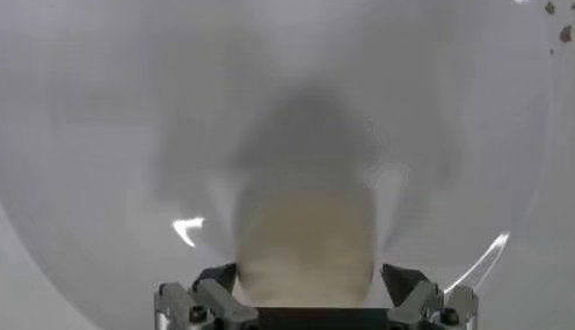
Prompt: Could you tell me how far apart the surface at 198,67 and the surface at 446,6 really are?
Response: 15.0 cm

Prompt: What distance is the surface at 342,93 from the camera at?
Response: 23.1 cm

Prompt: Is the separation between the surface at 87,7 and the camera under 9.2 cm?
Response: No

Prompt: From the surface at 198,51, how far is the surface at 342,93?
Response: 8.7 cm

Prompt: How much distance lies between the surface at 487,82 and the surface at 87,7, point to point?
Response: 23.4 cm

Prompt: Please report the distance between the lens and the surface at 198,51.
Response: 22.2 cm

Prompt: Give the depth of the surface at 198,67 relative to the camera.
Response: 22.3 cm

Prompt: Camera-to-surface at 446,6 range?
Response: 23.0 cm

